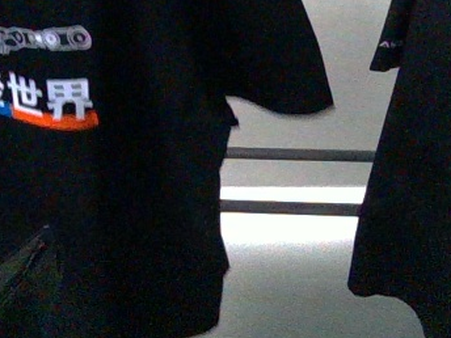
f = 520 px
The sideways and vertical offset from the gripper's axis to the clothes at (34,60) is 4.9 in to the left and 2.5 in down.
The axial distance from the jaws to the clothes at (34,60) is 9.0 in.
